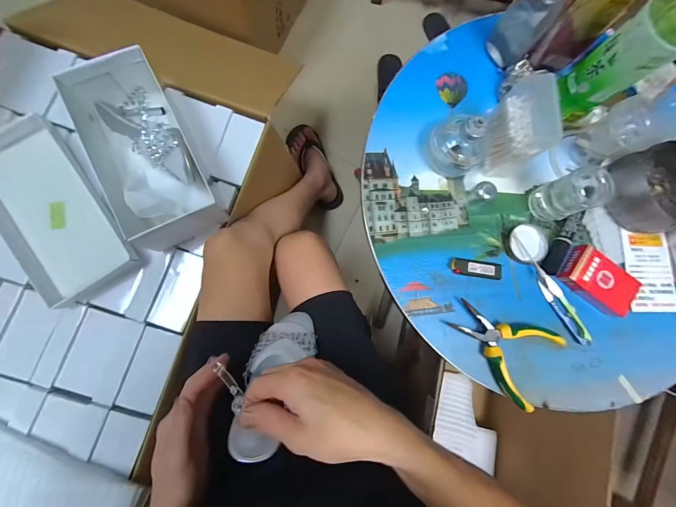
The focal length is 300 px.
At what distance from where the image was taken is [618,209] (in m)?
0.416

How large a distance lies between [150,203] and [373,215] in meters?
0.368

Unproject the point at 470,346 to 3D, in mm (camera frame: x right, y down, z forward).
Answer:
(172, 120, 389)

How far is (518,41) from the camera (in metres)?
0.421

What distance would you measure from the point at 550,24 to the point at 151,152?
0.603 m

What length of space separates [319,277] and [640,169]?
1.546ft

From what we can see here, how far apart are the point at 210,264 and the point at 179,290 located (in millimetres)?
139

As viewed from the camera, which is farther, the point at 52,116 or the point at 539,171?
the point at 52,116

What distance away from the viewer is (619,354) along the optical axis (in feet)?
1.324

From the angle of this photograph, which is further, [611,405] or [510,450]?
[510,450]

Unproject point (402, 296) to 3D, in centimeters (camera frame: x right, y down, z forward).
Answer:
(8.3, 5.6, 38.7)

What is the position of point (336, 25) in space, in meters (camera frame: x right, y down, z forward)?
(-0.004, -0.788, 1.039)

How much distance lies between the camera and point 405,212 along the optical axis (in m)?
0.406

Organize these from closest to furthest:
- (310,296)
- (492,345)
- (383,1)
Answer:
(492,345) < (310,296) < (383,1)

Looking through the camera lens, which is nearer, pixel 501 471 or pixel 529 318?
pixel 529 318

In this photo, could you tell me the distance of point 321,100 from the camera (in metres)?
1.156

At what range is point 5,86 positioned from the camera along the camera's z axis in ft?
1.877

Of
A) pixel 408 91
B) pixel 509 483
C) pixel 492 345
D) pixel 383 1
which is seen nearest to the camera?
pixel 492 345

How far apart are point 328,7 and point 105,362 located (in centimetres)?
117.8

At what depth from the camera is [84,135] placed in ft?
1.625

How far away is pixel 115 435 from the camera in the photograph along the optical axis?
520 mm

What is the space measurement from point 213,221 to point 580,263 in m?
0.563

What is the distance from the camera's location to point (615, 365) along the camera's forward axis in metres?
0.401
